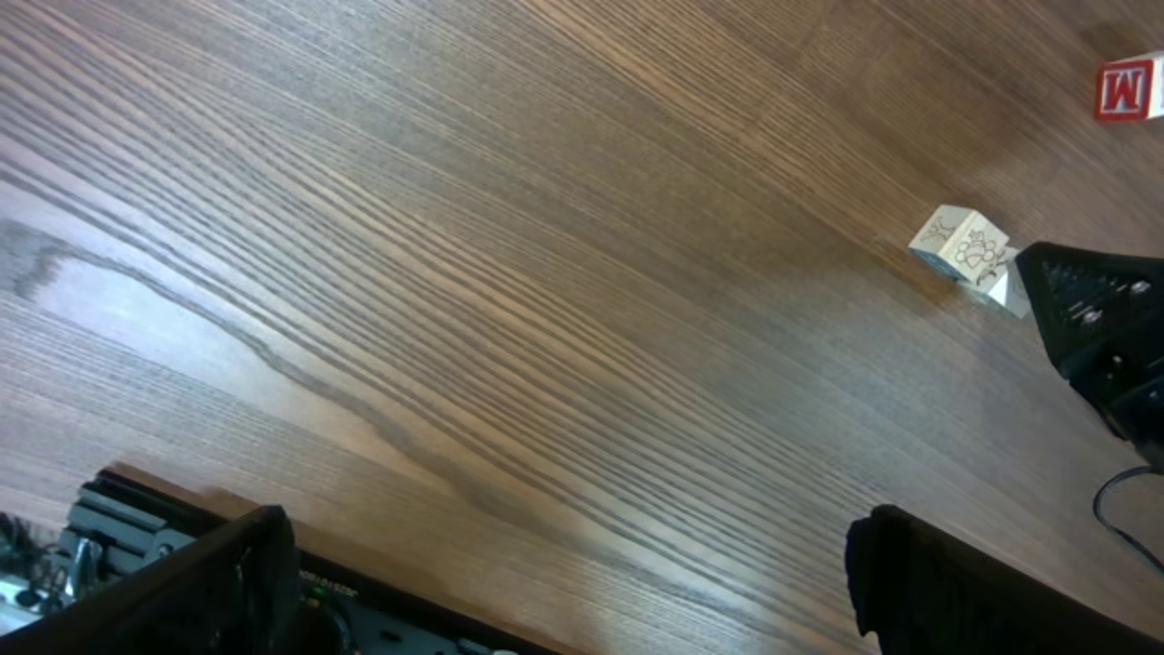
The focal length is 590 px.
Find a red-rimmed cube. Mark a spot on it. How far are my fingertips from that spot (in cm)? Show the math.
Where the fingertips would meet: pixel (576, 538), depth ≈ 9.5 cm
Red-rimmed cube: pixel (1130, 91), depth ≈ 31.5 cm
Ahead = object depth - fingertip depth = 31.5 - 9.5 = 22.0 cm
Right of the fingertips ≈ 29.6 cm
Down from the fingertips ≈ -16.2 cm
Distance = sqrt(ahead^2 + right^2 + down^2) = sqrt(22.0^2 + 29.6^2 + (-16.2)^2) = 40.3 cm
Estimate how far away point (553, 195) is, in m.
0.327
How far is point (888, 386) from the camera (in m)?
0.379
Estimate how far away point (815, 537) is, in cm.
41.1
